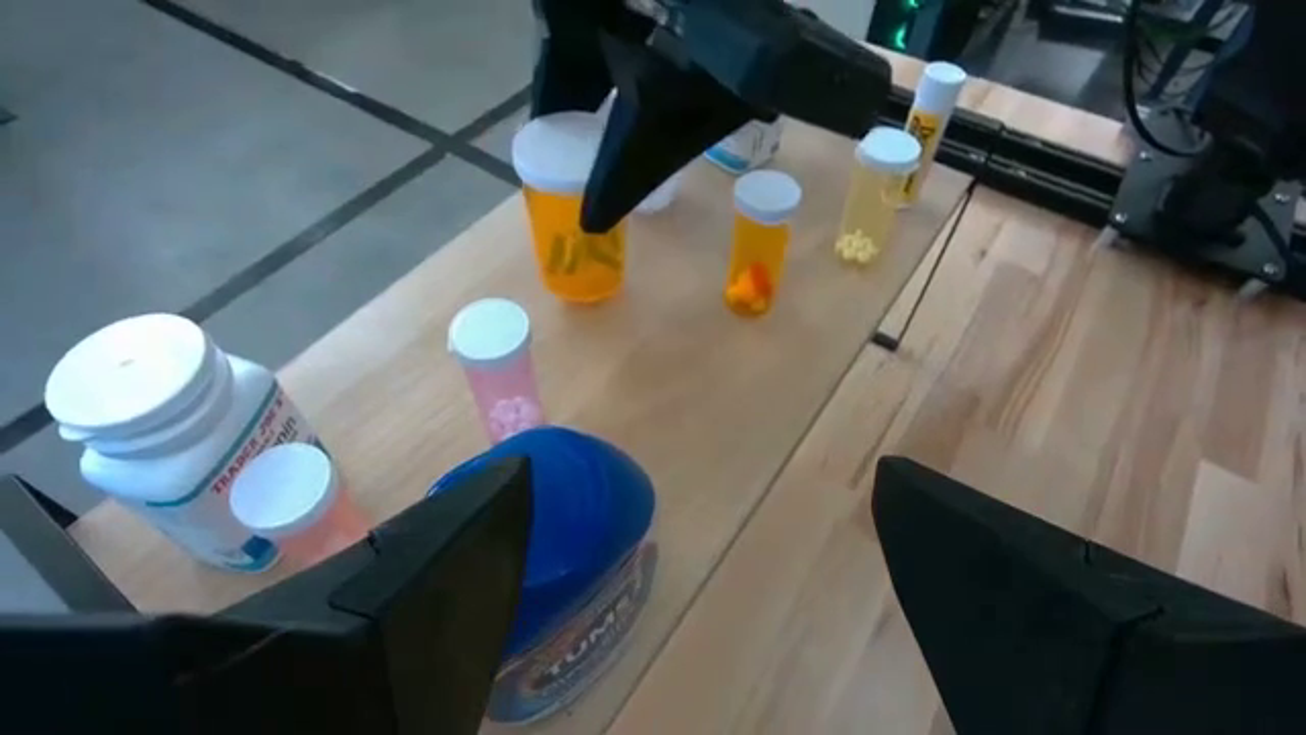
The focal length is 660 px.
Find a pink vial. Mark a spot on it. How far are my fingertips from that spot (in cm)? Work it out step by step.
Where the fingertips would meet: at (718, 488), depth ≈ 11.0 cm
Pink vial: at (496, 366), depth ≈ 21.2 cm
Ahead = object depth − fingertip depth = 21.2 − 11.0 = 10.2 cm
Right of the fingertips ≈ -6.1 cm
Down from the fingertips ≈ -2.1 cm
Distance = √(ahead² + right² + down²) = √(10.2² + (-6.1)² + (-2.1)²) = 12.1 cm
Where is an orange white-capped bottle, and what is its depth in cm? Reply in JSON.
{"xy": [572, 215], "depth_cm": 26.1}
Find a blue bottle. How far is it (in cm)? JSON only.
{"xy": [551, 552], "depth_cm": 14.0}
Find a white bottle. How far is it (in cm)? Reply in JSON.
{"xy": [158, 427], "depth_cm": 17.5}
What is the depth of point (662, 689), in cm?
34.2
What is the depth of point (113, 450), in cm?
17.4
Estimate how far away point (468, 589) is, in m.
0.08
